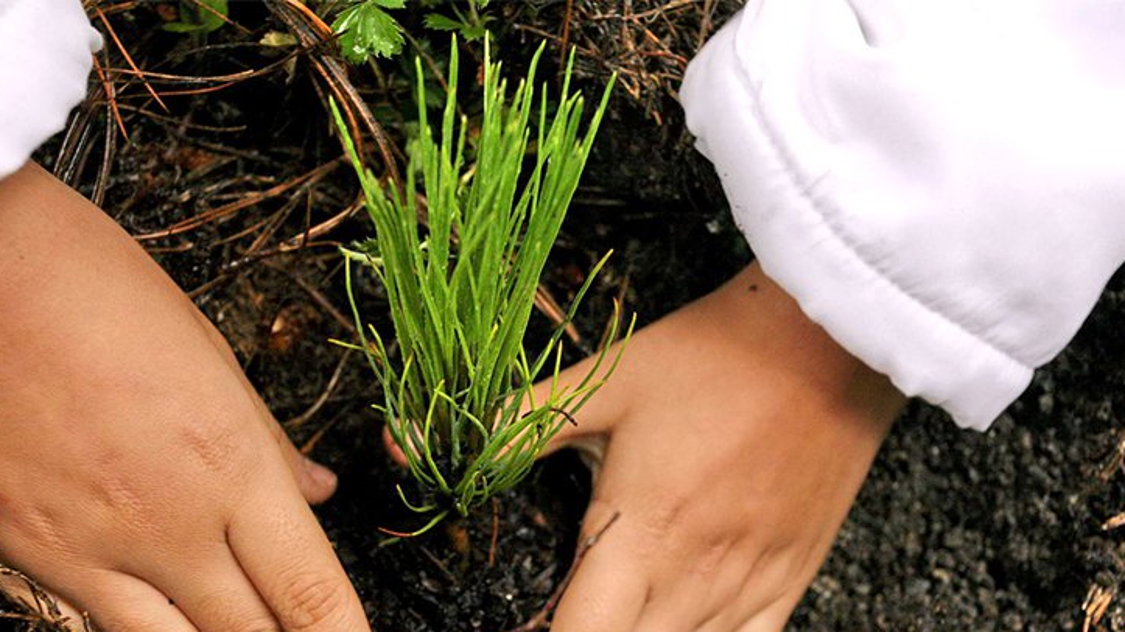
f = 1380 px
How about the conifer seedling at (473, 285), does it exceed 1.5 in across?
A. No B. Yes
B
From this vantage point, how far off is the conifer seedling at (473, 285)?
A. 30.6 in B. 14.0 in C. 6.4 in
B
